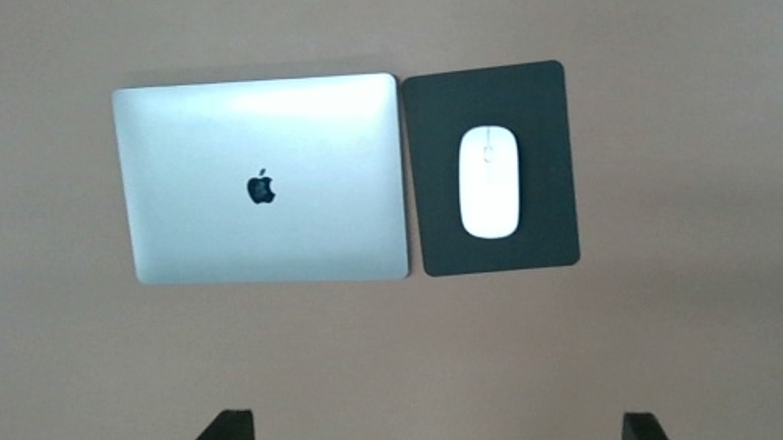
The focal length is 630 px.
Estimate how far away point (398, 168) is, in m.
0.636
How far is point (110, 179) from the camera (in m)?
0.672
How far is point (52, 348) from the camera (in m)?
0.711
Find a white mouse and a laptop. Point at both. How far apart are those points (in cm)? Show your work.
White mouse: at (488, 153), depth ≈ 61.3 cm
Laptop: at (263, 181), depth ≈ 65.1 cm
Offset across the image ≈ 23.6 cm
Depth offset = 65.1 - 61.3 = 3.8 cm
Distance = sqrt(offset across the image^2 + depth offset^2) = sqrt(23.6^2 + 3.8^2) = 23.9 cm
